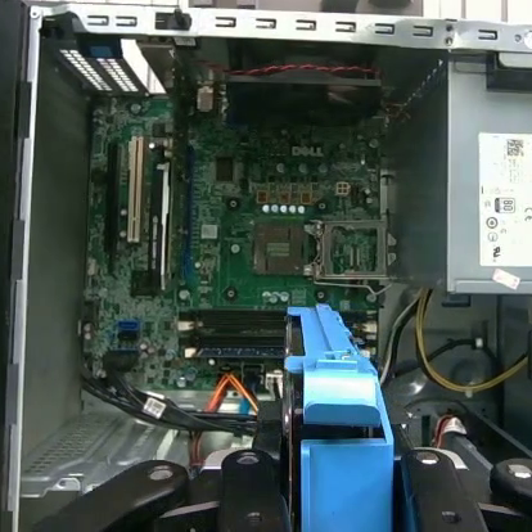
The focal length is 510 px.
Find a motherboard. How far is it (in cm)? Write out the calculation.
Position in the image: (230, 220)
Endpoints: (89, 233), (386, 248)
Size in pixels = sqrt((386 - 89)^2 + (248 - 233)^2) = 297 px
True size: about 24.3 cm
Depth = focal length * true size / size in pixels = 510 * 24.3 / 297 = 41.7 cm
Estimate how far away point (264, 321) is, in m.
0.42
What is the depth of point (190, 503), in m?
0.11
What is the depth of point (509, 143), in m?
0.30
